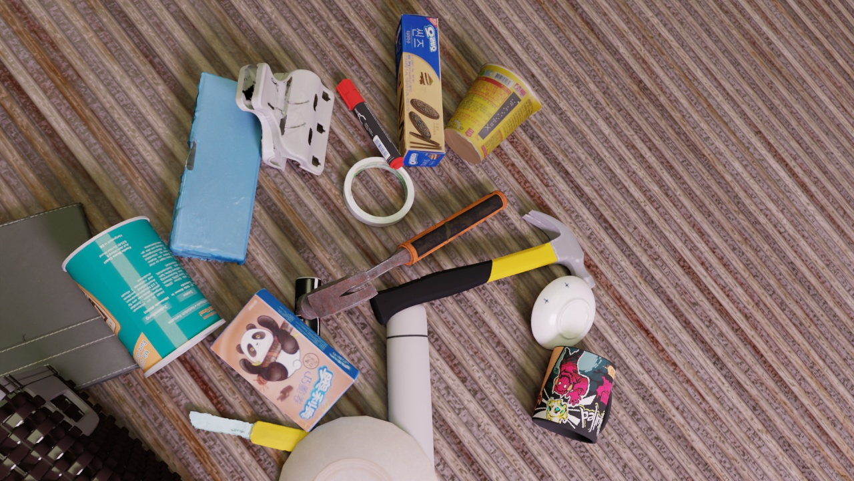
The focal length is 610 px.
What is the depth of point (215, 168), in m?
0.738
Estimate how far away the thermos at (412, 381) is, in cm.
74.2
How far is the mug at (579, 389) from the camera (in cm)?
78.8
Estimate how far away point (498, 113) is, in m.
0.798
